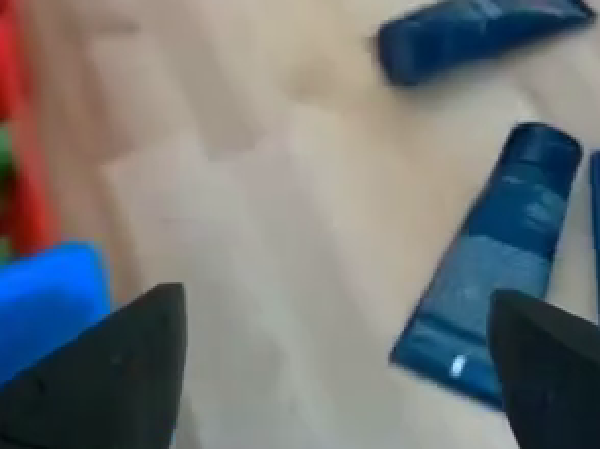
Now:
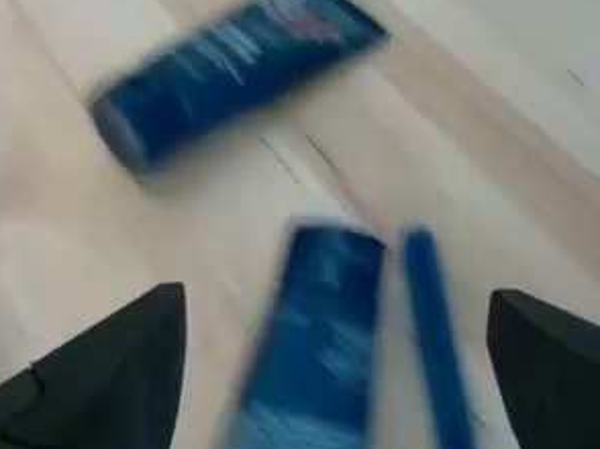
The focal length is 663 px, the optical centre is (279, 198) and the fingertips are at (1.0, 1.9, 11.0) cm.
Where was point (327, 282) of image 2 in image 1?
[537, 161]
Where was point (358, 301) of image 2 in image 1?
[560, 178]
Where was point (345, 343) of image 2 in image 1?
[549, 202]
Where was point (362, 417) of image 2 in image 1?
[551, 252]
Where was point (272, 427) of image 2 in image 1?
[481, 247]
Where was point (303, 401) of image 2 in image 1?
[508, 234]
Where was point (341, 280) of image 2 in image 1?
[549, 161]
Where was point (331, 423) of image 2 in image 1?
[528, 250]
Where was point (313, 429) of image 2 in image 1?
[513, 250]
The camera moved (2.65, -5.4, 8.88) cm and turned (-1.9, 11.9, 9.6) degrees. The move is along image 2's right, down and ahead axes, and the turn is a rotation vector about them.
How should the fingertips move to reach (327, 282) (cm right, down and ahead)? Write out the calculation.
Match in image 1: (537, 161)
Lens distortion: small
With the camera's turn undone = (537, 161) rotated by (1.9, -11.9, -9.6) degrees = (379, 112)
Parallax in y = 112 − 282 = -170 px
Pixels from centre = 112 − 198 = -86 px
Depth = (focal length × move down − pixels from centre × move ahead) ÷ parallax = (663 × (-5.4) − (-86) × 8.88) ÷ (-170) = (-3580.2 − (-763.68)) ÷ (-170) = -2816.52 ÷ (-170) = 16.6 cm
Right of the camera = (x − centre x) × depth ÷ focal length = (327 − 279) × 16.6 ÷ 663 = 1.2 cm
Down from the camera = (y − centre y) × depth ÷ focal length = (282 − 198) × 16.6 ÷ 663 = 2.1 cm
From the fingertips = (right, down, depth) − fingertips = (1.2, 2.1, 16.6) − (1.0, 1.9, 11.0) = (0.2, 0.2, 5.6) cm
Would closing now pinch that exact spot? no
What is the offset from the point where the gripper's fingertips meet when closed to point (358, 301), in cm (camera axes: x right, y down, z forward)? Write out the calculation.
Match in image 1: (560, 178)
Lens distortion: small
With the camera's turn undone = (560, 178) rotated by (1.9, -11.9, -9.6) degrees = (401, 125)
Parallax in y = 125 − 301 = -176 px
Pixels from centre = 125 − 198 = -73 px
Depth = (focal length × move down − pixels from centre × move ahead) ÷ parallax = (663 × (-5.4) − (-73) × 8.88) ÷ (-176) = (-3580.2 − (-648.24)) ÷ (-176) = -2931.96 ÷ (-176) = 16.7 cm
Right of the camera = (x − centre x) × depth ÷ focal length = (358 − 279) × 16.7 ÷ 663 = 2.0 cm
Down from the camera = (y − centre y) × depth ÷ focal length = (301 − 198) × 16.7 ÷ 663 = 2.6 cm
From the fingertips = (right, down, depth) − fingertips = (2.0, 2.6, 16.7) − (1.0, 1.9, 11.0) = (1.0, 0.7, 5.7) cm
Would closing now pinch that exact spot? no
